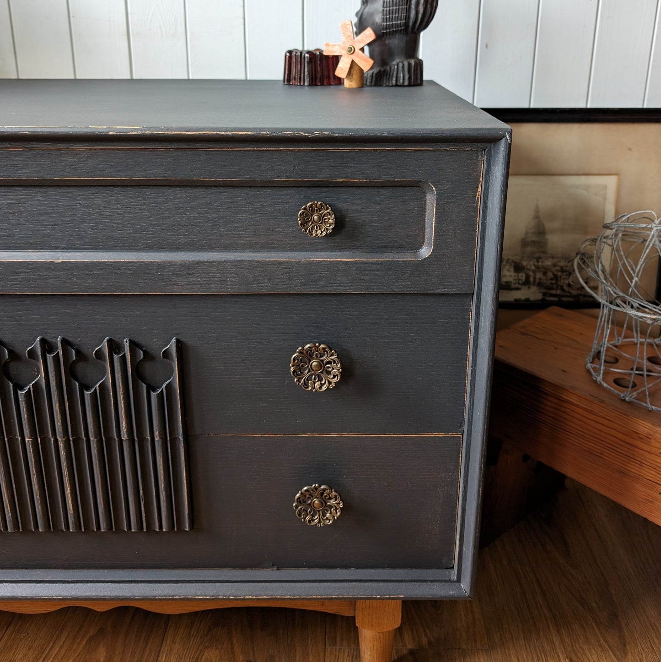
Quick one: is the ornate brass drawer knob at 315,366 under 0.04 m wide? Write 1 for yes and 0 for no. 0
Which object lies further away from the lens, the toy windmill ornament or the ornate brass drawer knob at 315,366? That's the toy windmill ornament.
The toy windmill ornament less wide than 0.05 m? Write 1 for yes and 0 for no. 0
